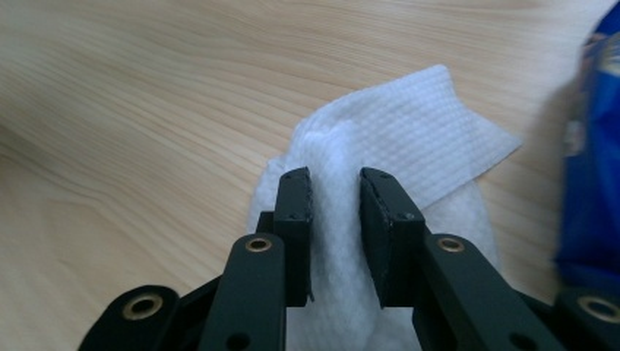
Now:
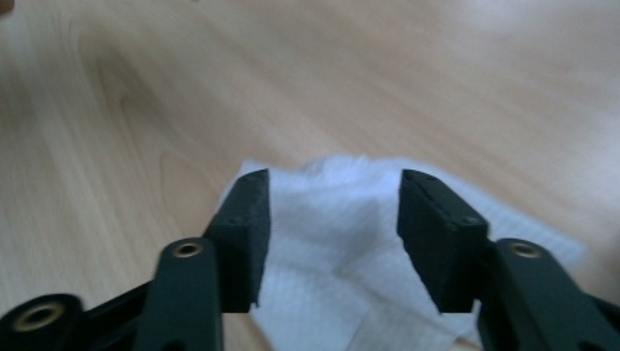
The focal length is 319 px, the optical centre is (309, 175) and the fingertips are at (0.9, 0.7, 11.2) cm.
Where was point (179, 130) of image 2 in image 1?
[60, 172]
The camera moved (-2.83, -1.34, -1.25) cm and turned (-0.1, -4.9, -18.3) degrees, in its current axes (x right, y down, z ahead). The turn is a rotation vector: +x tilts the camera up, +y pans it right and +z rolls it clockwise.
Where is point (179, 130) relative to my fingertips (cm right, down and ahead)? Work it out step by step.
Match in image 1: (60, 172)
Lens distortion: small
Corrected for the turn = (60, 172) rotated by (0.1, 4.9, 18.3) degrees = (113, 102)
Disparity in x = 113 - 179 = -66 px
Pixels from centre = 113 - 309 = -196 px
Depth = (focal length * move right - pixels from centre * move ahead) / disparity = (319 * (-2.83) - (-196) * (-1.25)) / (-66) = (-902.77 - 245) / (-66) = -1147.77 / (-66) = 17.4 cm
Right of the camera = (x - centre x) * depth / focal length = (179 - 309) * 17.4 / 319 = -7.1 cm
Down from the camera = (y - centre y) * depth / focal length = (130 - 175) * 17.4 / 319 = -2.5 cm
Offset = (right, down, depth) - fingertips = (-7.1, -2.5, 17.4) - (0.9, 0.7, 11.2) = (-8.0, -3.2, 6.2) cm
Is that point where the fingertips would close? no
